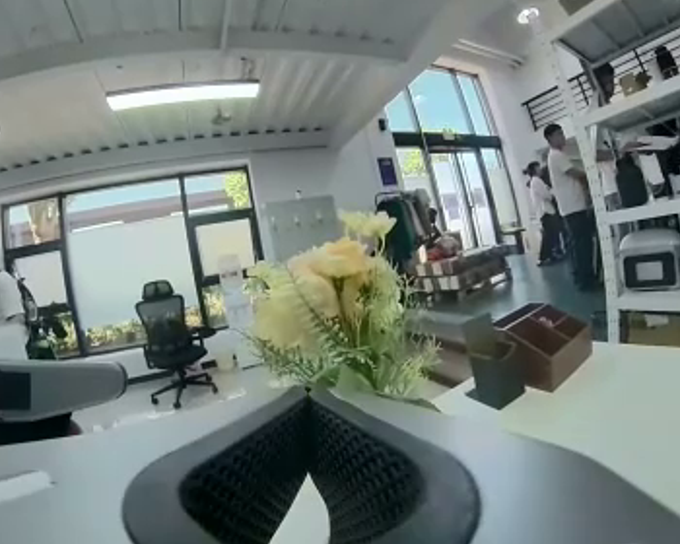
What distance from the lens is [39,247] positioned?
102.10 inches

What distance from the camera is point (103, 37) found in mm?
1227

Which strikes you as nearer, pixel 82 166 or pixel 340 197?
pixel 82 166

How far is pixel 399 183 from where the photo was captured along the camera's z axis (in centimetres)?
445.6

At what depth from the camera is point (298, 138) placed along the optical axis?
3.725 m

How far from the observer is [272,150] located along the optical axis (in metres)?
3.660

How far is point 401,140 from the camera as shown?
4.730m

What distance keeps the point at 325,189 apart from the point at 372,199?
735mm

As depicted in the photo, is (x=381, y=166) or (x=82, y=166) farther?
(x=381, y=166)

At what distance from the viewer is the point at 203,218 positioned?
353.3cm

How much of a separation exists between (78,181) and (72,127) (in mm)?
875

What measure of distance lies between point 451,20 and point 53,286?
197.90 inches

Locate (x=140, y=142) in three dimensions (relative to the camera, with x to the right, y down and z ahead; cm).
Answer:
(-237.2, -152.0, 281.9)

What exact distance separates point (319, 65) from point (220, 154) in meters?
1.730

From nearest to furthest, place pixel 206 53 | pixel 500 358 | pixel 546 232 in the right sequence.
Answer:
1. pixel 500 358
2. pixel 206 53
3. pixel 546 232

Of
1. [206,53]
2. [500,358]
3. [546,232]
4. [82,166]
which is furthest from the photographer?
[546,232]

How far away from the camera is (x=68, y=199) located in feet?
9.068

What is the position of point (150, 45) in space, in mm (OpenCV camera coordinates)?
(-1250, -1506, 1378)

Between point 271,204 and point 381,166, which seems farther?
point 381,166

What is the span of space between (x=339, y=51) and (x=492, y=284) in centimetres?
297.6

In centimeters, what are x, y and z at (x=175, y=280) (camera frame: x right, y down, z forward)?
(-207.8, 14.3, 339.2)

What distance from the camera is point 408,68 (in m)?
2.306

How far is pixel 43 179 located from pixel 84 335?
1.991 m
